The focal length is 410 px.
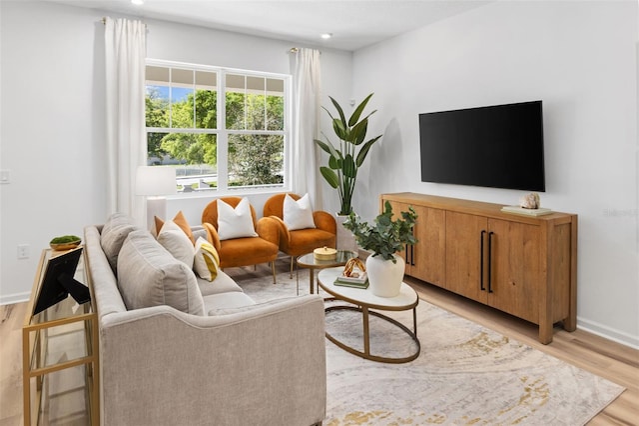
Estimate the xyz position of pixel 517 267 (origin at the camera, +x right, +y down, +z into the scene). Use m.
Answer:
(1.47, 0.40, 3.03)

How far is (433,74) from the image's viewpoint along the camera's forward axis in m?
4.31

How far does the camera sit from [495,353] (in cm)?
268

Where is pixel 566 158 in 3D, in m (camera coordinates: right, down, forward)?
(1.91, -0.42, 3.14)

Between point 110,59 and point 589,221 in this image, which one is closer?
point 589,221

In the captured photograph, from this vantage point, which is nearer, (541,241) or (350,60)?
(541,241)

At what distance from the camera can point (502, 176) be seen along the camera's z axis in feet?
11.5

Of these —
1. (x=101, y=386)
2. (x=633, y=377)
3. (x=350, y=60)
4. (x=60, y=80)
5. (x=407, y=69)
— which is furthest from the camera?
(x=350, y=60)

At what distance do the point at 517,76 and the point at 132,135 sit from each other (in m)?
3.60

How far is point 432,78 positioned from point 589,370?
3.05 metres

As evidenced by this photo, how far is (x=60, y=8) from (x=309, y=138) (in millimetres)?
2791

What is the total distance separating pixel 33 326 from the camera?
1552 millimetres

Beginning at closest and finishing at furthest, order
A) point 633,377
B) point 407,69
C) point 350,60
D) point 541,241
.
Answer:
point 633,377, point 541,241, point 407,69, point 350,60

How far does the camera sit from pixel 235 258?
386cm

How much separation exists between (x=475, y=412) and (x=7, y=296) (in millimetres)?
3906

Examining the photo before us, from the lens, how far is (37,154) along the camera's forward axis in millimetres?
3672

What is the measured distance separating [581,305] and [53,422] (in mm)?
3481

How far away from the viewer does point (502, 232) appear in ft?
10.3

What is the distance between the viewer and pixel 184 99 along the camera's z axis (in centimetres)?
452

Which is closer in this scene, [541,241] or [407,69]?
[541,241]

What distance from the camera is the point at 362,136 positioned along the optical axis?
4902 millimetres

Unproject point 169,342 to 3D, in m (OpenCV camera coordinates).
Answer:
(-0.53, 0.45, 1.43)

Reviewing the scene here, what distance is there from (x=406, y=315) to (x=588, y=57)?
7.71ft
